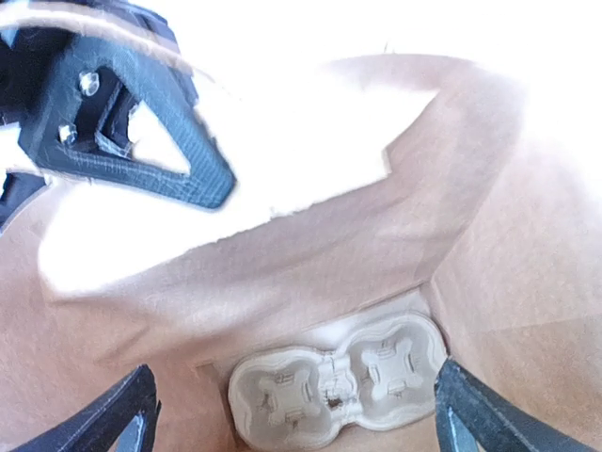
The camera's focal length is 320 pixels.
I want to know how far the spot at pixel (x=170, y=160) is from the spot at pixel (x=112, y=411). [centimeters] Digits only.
8.3

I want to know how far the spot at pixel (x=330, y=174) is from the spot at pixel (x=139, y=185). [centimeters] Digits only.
6.6

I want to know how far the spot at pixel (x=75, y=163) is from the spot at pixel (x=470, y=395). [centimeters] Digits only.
14.6

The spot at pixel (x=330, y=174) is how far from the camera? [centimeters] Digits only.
10.8

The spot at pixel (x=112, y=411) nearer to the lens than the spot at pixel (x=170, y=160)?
yep

